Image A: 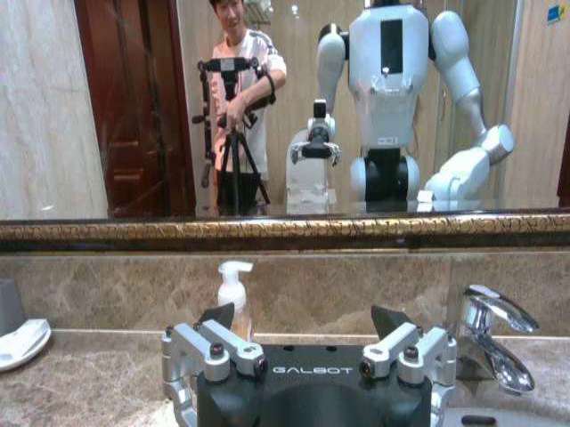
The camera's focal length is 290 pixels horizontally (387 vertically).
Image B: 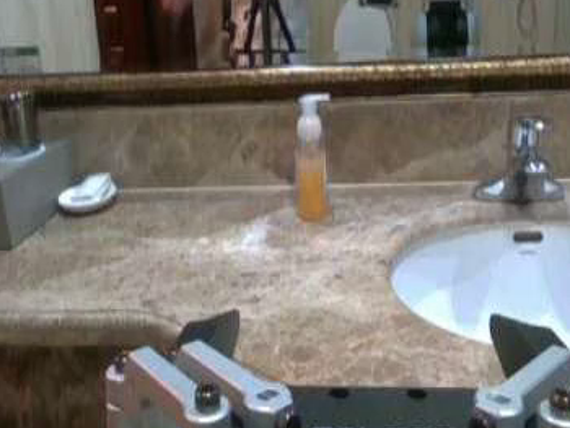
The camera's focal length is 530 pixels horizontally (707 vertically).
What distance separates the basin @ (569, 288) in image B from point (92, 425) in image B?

650 mm.

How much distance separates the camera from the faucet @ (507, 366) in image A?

376 mm.

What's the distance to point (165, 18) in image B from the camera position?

2067 mm.

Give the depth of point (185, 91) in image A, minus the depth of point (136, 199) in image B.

636 mm.

